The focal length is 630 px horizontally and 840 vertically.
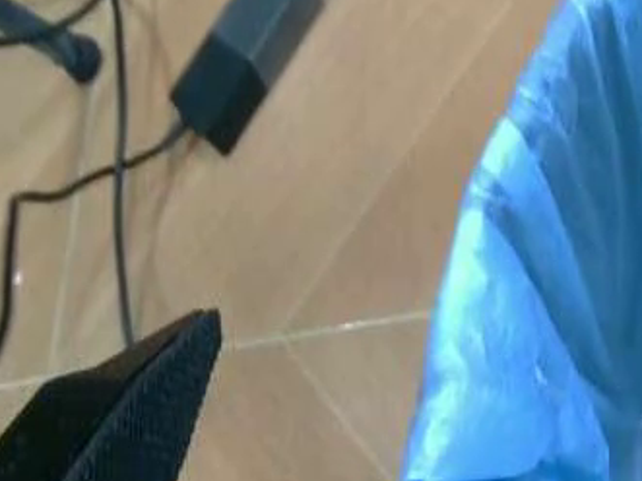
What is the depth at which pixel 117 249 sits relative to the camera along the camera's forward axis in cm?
53.1

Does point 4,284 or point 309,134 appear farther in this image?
point 4,284

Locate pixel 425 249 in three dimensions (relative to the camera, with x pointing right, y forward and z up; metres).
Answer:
(0.071, 0.418, -0.004)

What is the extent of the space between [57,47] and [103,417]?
0.544 metres

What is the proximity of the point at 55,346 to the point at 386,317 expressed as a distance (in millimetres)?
278

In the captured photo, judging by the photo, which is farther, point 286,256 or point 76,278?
point 76,278

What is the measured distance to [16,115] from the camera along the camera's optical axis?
644 millimetres

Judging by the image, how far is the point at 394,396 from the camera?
395 mm

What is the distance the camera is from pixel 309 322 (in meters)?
0.438

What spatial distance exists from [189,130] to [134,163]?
48 millimetres

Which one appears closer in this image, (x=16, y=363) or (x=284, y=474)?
(x=284, y=474)

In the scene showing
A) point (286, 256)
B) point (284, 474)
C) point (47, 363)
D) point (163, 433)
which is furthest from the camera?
point (47, 363)

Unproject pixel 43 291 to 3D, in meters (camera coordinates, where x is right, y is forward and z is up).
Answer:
(-0.223, 0.554, -0.033)

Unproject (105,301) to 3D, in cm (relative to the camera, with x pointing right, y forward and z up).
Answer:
(-16.5, 52.2, -3.7)

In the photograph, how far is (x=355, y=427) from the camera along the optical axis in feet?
1.308

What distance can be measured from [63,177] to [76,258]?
69 millimetres

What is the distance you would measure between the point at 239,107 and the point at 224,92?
0.047 feet

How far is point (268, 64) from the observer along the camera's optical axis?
513 millimetres

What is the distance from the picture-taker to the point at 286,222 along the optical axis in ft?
1.556

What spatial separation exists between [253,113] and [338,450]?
222 millimetres

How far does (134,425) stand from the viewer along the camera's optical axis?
100mm

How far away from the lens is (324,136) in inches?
19.09

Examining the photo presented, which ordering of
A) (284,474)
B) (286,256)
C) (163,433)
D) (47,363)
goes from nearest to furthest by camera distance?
(163,433), (284,474), (286,256), (47,363)
